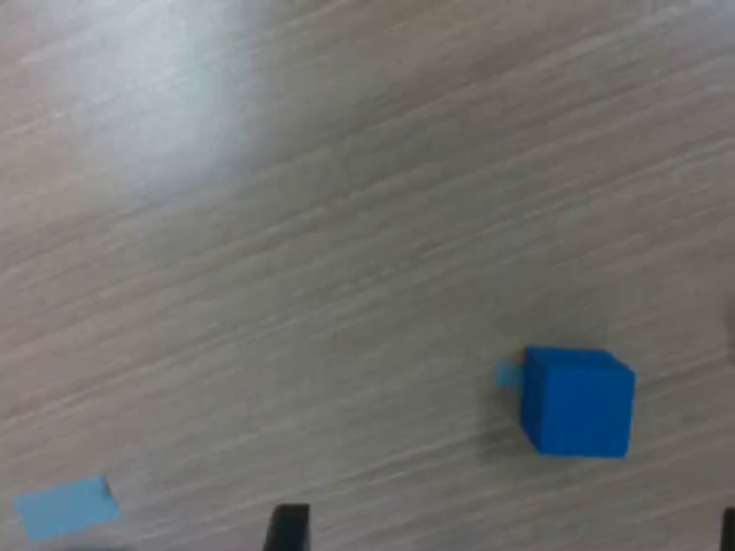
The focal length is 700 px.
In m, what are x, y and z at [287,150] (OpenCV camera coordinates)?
(-0.024, -0.039, 0.216)

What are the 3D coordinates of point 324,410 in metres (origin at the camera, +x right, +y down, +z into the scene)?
(-0.014, 0.043, 0.228)

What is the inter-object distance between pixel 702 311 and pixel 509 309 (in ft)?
0.191

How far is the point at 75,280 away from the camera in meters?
0.225

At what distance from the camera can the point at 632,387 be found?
19.5 cm

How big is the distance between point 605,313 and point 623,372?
2.9 cm

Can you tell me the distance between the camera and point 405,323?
0.223 m

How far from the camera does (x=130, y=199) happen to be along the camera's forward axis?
220 millimetres

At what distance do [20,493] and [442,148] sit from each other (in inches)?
7.08

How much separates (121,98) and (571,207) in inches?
5.55

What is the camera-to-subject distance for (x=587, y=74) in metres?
0.208

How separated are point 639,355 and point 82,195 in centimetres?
18.1

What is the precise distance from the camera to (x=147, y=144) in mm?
217

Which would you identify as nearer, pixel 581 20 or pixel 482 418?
pixel 581 20

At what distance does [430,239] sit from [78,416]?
0.128m

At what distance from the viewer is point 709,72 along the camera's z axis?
0.679 ft

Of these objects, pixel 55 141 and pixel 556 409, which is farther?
pixel 55 141

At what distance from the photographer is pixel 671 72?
0.207 meters

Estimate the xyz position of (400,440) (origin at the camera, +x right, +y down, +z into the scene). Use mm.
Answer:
(11, 53, 229)

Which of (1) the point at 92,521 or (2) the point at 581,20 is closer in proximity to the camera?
(2) the point at 581,20

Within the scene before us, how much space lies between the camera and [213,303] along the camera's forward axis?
0.736 ft
